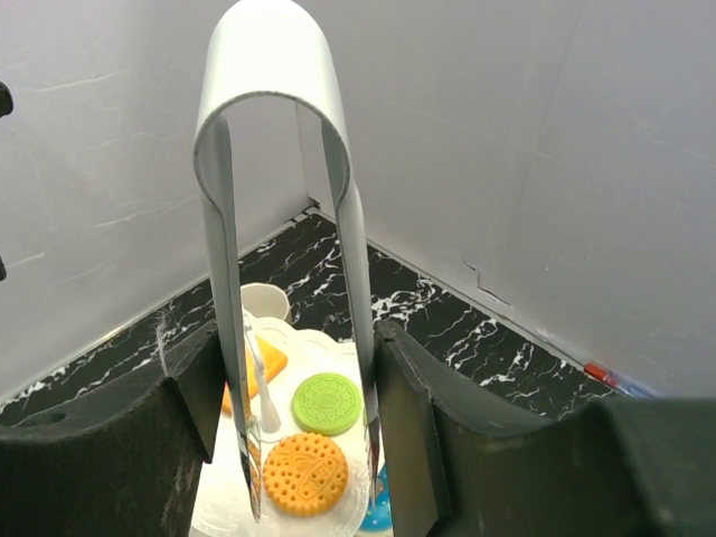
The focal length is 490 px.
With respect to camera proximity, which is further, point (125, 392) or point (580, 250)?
point (580, 250)

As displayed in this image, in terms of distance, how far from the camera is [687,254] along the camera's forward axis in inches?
20.08

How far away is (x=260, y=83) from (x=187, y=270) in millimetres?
758

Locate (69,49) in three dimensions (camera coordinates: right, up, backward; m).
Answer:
(-0.326, 0.248, -0.526)

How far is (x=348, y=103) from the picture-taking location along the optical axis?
0.741m

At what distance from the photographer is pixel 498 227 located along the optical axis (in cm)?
66.3

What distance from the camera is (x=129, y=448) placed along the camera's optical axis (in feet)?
0.223

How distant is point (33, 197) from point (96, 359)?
0.234 meters

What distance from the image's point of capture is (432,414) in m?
0.075

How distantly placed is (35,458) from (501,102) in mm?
604

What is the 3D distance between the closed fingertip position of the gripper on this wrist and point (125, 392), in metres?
0.068

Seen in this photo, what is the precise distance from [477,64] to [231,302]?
544mm

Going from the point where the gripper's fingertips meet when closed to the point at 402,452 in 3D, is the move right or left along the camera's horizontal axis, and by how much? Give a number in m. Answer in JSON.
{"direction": "right", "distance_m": 0.027}

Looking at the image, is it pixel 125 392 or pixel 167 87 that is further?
pixel 167 87

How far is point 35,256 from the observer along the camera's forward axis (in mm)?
599

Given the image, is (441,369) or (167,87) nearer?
(441,369)

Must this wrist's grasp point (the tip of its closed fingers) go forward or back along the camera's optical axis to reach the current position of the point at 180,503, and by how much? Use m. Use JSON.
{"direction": "back", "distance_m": 0.058}

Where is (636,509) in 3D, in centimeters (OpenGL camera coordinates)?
(1.8, -1.6, -3.2)

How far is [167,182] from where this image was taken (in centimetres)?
69.7

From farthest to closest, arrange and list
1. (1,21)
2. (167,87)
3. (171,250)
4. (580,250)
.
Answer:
(171,250)
(167,87)
(580,250)
(1,21)

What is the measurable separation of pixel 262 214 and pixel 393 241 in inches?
9.65

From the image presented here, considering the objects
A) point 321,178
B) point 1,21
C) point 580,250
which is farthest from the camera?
point 321,178

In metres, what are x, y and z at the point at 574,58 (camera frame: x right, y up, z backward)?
(0.216, 0.211, -0.501)

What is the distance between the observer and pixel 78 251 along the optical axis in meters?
0.640

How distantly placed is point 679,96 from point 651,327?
0.254 meters

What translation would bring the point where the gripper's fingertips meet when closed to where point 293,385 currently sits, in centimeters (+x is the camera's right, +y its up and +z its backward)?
(-2.5, -5.9, -17.3)

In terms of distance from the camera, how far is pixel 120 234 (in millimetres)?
676
